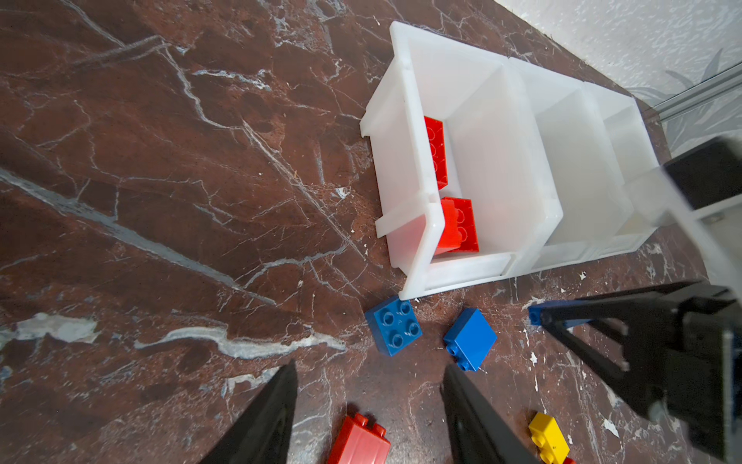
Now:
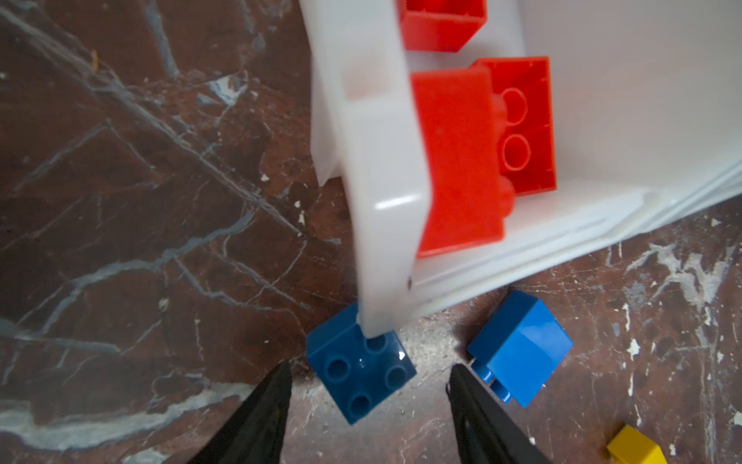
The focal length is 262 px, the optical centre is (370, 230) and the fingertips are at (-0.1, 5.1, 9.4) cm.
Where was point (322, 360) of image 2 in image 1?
[381, 314]
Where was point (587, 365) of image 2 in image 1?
[509, 364]
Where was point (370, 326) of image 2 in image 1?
[411, 287]
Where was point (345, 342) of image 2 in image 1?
[392, 308]
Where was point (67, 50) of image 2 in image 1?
[286, 168]
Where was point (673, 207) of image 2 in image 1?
[521, 261]
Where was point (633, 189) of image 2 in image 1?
[506, 252]
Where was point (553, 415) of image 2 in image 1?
[494, 395]
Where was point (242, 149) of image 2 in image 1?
[345, 217]
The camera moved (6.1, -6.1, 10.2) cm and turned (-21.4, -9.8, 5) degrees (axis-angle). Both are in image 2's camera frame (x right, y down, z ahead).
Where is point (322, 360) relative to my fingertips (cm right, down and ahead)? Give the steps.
Same point in image 1: (381, 314)
Lens distortion: small
With the camera's turn undone = (381, 314) rotated by (21.4, 9.8, -5) degrees = (429, 211)
Parallax in y = 211 - 360 = -149 px
Pixels from centre = 211 - 230 = -19 px
Depth = (focal length * move down - pixels from centre * move ahead) / parallax = (262 * (-6.1) - (-19) * 10.2) / (-149) = (-1598.2 - (-193.8)) / (-149) = -1404.4 / (-149) = 9.4 cm
Right of the camera: about -1.7 cm
Down from the camera: about 4.4 cm
From the fingertips = (right, down, depth) - fingertips = (-1.7, 4.4, 9.4) - (-0.1, 5.1, 9.4) = (-1.6, -0.7, 0.0) cm
Between the fingers? yes
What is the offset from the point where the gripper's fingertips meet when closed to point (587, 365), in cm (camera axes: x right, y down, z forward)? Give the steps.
Same point in image 1: (509, 364)
Lens distortion: small
With the camera's turn undone = (509, 364) rotated by (21.4, 9.8, -5) degrees = (561, 250)
Parallax in y = 250 - 365 = -115 px
Pixels from centre = 250 - 230 = 20 px
Depth = (focal length * move down - pixels from centre * move ahead) / parallax = (262 * (-6.1) - 20 * 10.2) / (-115) = (-1598.2 - 204) / (-115) = -1802.2 / (-115) = 15.7 cm
Right of the camera: about 13.1 cm
Down from the camera: about 7.6 cm
From the fingertips = (right, down, depth) - fingertips = (13.1, 7.6, 15.7) - (-0.1, 5.1, 9.4) = (13.2, 2.5, 6.3) cm
Between the fingers? no
